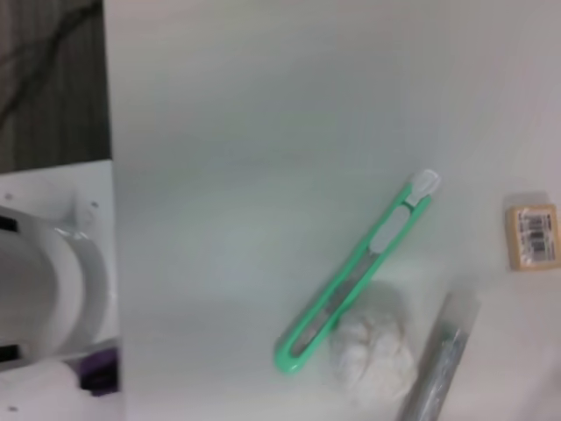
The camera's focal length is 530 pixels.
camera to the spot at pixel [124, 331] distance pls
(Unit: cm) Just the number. 27.8
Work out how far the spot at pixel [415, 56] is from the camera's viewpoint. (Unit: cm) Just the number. 29.3
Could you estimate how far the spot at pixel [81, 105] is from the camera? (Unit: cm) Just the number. 127.1
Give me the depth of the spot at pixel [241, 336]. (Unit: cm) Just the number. 27.3
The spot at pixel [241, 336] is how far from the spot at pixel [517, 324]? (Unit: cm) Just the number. 13.8
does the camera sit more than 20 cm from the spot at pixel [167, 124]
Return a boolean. True
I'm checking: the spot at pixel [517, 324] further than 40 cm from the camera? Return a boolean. False
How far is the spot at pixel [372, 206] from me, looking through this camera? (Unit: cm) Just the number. 28.0
